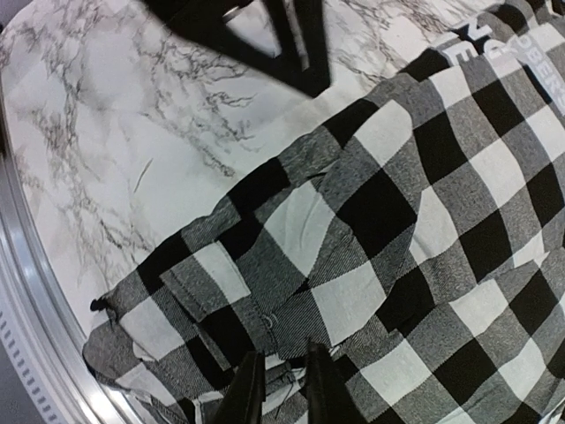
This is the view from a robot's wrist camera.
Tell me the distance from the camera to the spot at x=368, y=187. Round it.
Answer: 17 cm, roughly.
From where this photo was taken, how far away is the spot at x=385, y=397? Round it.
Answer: Looks like 18 cm.
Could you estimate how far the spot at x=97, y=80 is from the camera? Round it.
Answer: Maybe 24 cm.
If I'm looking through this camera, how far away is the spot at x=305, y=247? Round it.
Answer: Depth: 17 cm.
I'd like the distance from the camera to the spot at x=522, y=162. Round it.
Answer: The depth is 17 cm.
